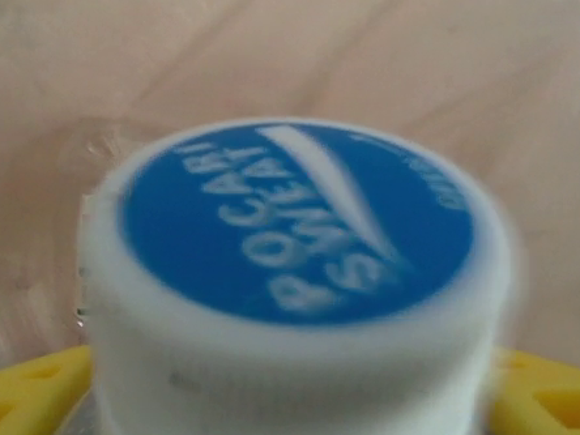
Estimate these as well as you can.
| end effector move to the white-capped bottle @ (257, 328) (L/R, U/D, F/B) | 0.2 cm left, 2.3 cm up, 1.5 cm back |
